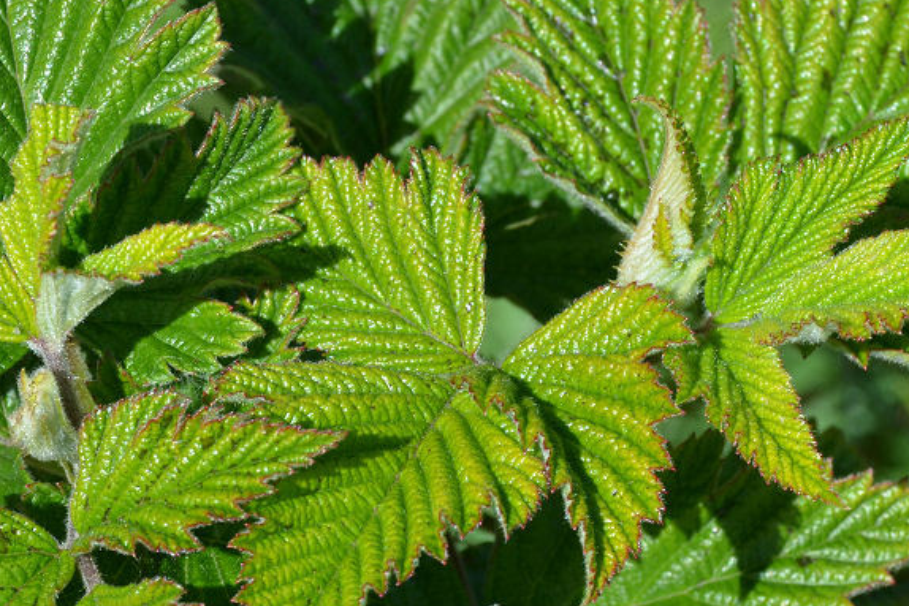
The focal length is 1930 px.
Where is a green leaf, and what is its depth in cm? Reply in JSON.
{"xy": [384, 409], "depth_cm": 20.0}
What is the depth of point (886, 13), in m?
0.227
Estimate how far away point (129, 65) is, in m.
0.208
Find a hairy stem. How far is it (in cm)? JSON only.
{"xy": [75, 416], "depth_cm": 20.3}
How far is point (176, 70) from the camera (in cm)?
20.8
